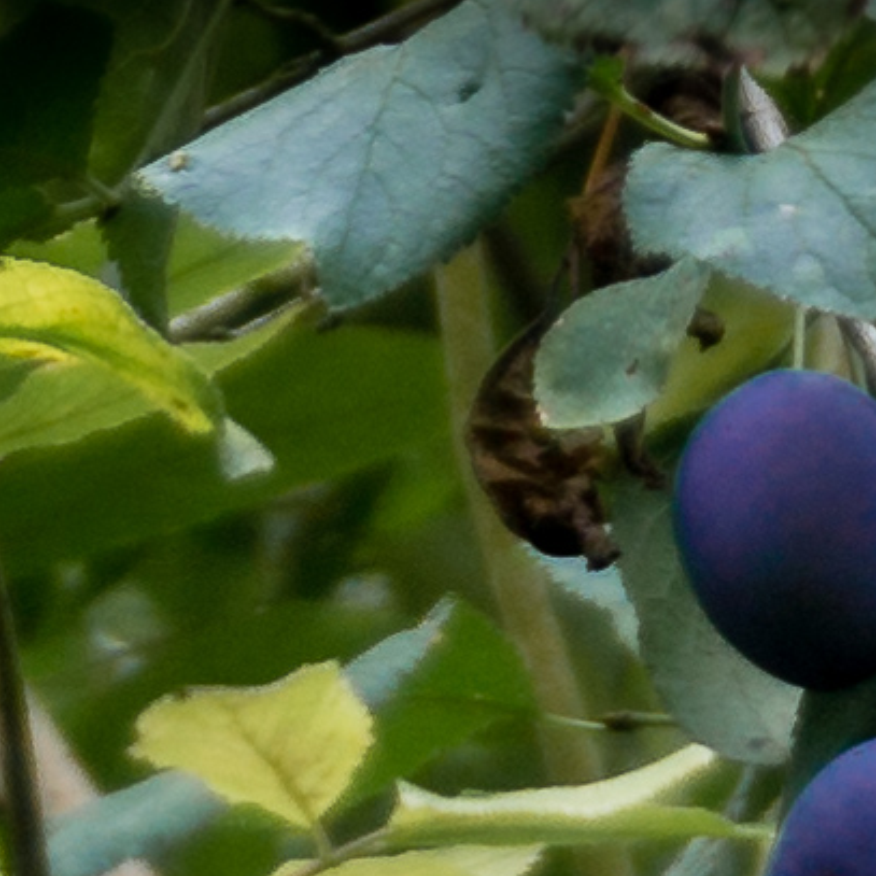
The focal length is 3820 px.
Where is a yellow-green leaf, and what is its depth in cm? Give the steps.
Position in the image: (569, 810)
Opposite edges: (390, 825), (752, 827)
Size in pixels = √((752 − 390)² + (827 − 825)²) = 362 px
Actual size ≈ 5.2 cm
Distance from the camera = focal length × actual size / size in pixels = 3820 × 5.2 / 362 = 54.9 cm
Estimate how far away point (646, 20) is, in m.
0.47
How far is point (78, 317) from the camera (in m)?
0.49
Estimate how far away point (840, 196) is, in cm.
45.7
